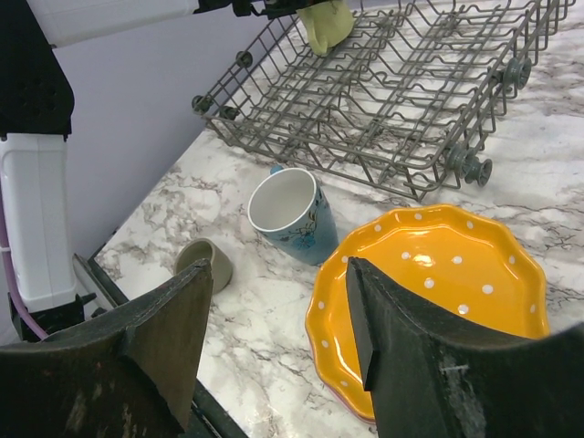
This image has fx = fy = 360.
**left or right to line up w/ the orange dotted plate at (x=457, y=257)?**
right

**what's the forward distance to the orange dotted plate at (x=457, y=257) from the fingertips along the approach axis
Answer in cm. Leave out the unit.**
9.6

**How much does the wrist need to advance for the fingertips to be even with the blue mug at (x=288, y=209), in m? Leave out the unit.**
0.207

